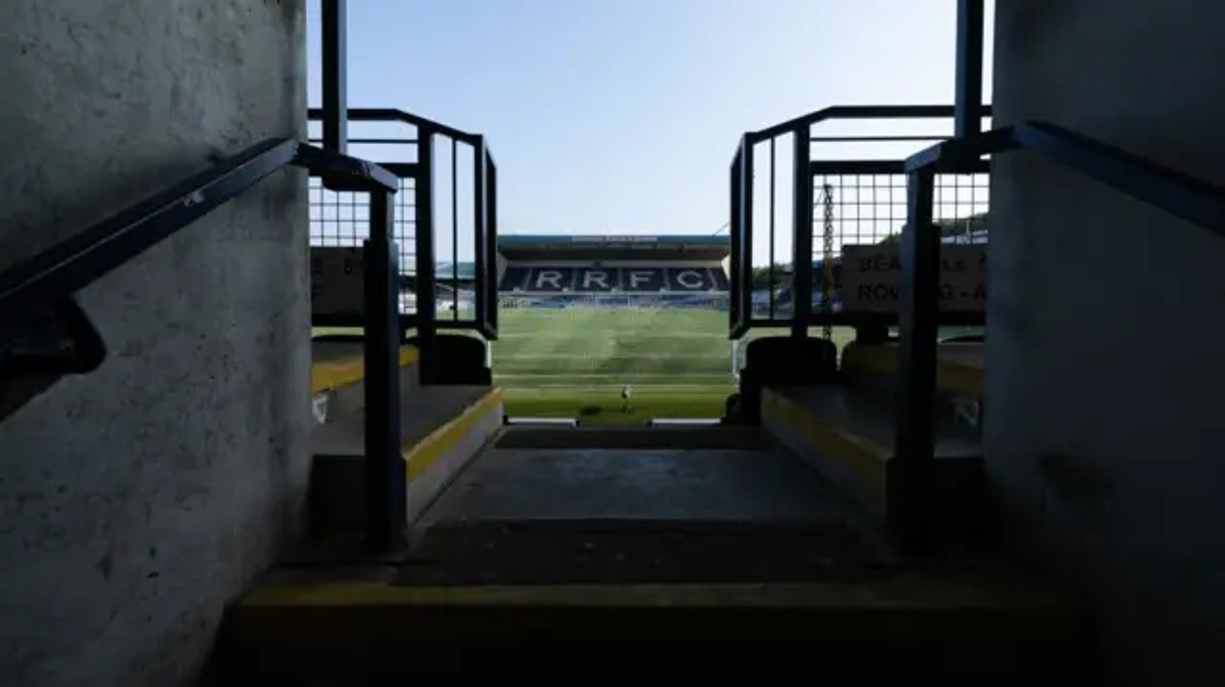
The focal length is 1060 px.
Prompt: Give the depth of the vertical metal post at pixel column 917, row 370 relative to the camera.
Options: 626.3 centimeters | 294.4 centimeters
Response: 294.4 centimeters

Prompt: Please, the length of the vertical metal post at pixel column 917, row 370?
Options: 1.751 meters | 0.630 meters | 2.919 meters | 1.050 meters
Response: 1.050 meters

